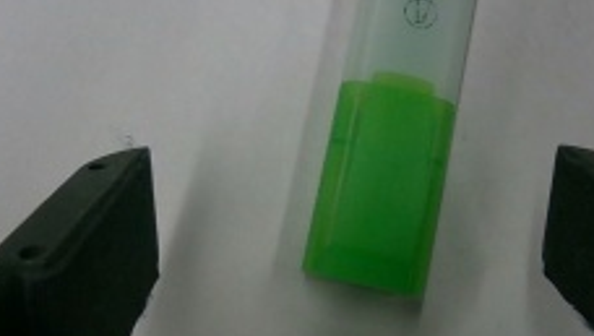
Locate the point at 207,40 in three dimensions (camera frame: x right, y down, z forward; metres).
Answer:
(-0.021, -0.030, 0.130)

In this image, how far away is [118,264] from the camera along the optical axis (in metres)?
0.080

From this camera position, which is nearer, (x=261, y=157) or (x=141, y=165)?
(x=141, y=165)

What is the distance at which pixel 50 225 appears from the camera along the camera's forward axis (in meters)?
0.070

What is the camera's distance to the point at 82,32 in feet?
0.428

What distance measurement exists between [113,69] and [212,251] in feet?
0.156

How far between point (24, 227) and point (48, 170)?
0.192ft

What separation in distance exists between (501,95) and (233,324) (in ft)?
0.256

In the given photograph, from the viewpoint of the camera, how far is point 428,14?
116 millimetres

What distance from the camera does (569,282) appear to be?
0.300 ft

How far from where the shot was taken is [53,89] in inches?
5.03

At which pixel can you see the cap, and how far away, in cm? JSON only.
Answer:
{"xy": [381, 186], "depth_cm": 10.9}

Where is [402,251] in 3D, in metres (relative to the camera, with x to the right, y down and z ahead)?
(0.020, 0.016, 0.108)

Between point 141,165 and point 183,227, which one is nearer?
point 141,165

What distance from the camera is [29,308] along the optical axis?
0.201 ft

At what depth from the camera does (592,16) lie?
13.2 cm

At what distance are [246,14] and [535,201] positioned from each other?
0.256ft

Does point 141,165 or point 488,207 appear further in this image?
point 488,207
